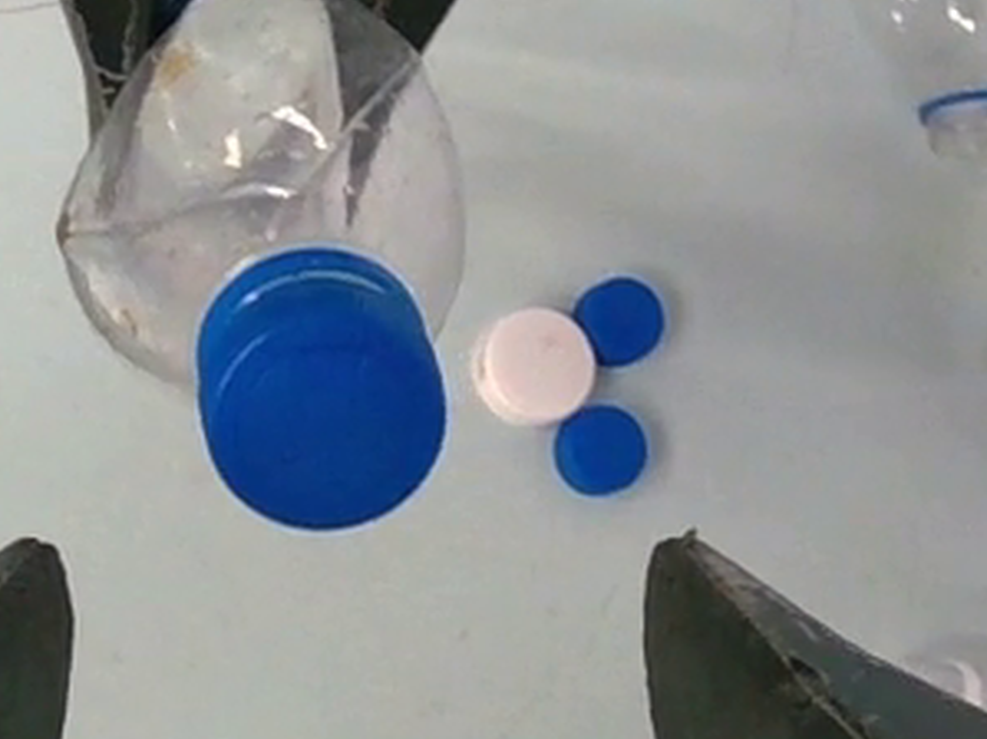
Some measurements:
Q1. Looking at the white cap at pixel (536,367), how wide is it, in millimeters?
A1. Side to side, the width of the white cap at pixel (536,367) is about 43 mm.

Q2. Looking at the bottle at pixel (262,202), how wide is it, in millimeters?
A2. Side to side, the width of the bottle at pixel (262,202) is about 61 mm.

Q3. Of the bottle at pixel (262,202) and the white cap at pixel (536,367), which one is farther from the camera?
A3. Of the white cap at pixel (536,367) and the bottle at pixel (262,202), the more remote from the camera is the white cap.

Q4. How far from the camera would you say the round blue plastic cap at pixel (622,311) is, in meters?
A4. From the lens, the round blue plastic cap at pixel (622,311) is about 0.489 m away.

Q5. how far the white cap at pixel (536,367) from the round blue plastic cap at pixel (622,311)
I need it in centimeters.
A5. Going straight from the white cap at pixel (536,367) to the round blue plastic cap at pixel (622,311) covers 3.8 cm.

